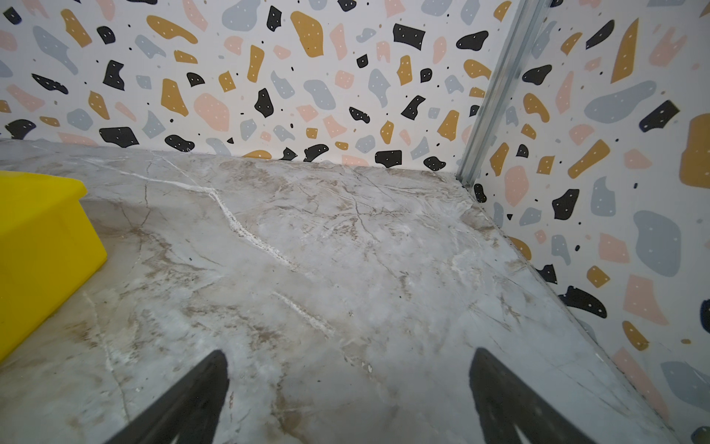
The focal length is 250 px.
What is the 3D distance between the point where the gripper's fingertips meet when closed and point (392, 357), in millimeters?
125

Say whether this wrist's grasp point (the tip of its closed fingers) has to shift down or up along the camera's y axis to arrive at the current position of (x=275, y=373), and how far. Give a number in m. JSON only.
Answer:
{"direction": "down", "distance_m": 0.055}

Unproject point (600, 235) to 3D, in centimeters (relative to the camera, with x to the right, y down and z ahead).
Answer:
(29.7, 1.7, 29.5)

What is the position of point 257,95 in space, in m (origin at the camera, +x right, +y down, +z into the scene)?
(-0.160, -0.202, 0.433)

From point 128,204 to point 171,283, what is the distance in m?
0.15

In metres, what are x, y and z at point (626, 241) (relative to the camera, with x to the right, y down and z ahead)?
(0.300, 0.022, 0.270)

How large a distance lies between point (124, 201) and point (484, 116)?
0.58m

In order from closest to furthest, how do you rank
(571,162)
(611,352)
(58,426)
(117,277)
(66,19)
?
(58,426) < (117,277) < (611,352) < (571,162) < (66,19)

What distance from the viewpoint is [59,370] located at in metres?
0.17

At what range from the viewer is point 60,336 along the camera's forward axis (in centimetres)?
18.5

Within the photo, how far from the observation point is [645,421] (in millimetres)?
187

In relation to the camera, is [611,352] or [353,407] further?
[611,352]

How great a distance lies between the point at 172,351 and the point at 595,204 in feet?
1.51

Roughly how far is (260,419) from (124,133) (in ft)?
1.72

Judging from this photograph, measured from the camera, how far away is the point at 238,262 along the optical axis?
10.22 inches

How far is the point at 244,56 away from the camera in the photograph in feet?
1.31

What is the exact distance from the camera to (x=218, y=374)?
88 millimetres

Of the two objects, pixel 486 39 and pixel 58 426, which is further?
pixel 486 39

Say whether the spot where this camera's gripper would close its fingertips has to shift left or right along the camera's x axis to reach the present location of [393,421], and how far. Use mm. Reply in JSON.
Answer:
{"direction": "right", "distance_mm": 31}

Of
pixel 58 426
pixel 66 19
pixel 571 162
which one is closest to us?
pixel 58 426

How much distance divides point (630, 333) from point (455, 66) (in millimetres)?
414

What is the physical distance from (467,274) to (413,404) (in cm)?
15.3

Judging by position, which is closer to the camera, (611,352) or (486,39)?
(611,352)

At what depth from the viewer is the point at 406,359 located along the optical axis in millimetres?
202

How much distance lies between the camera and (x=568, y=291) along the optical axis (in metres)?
0.33

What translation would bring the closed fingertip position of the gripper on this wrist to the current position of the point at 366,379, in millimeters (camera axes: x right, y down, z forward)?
(13, 61, 93)

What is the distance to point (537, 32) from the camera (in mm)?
391
